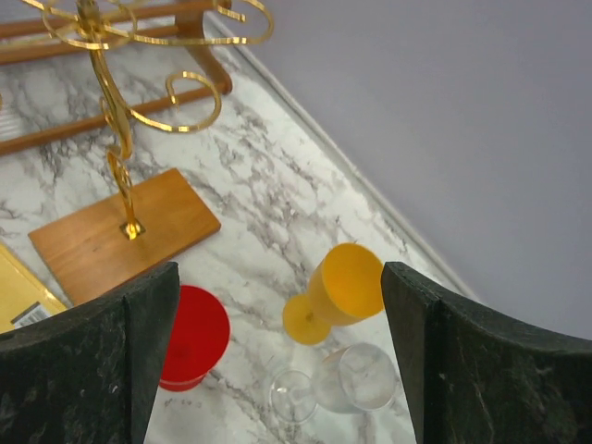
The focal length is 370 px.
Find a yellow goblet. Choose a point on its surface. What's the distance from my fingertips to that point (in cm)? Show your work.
Where the fingertips would meet: pixel (281, 268), depth ~ 14.9 cm
Yellow goblet: pixel (344, 295), depth ~ 44.4 cm
Ahead = object depth - fingertip depth = 44.4 - 14.9 = 29.5 cm
Right of the fingertips ~ 6.4 cm
Down from the fingertips ~ 6.9 cm
Total distance = sqrt(ahead**2 + right**2 + down**2) = sqrt(29.5**2 + 6.4**2 + 6.9**2) = 31.0 cm
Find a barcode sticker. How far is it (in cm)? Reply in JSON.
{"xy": [35, 314], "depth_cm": 41.6}
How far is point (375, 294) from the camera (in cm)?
41.7
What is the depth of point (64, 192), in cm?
50.7
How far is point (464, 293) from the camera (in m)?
0.65
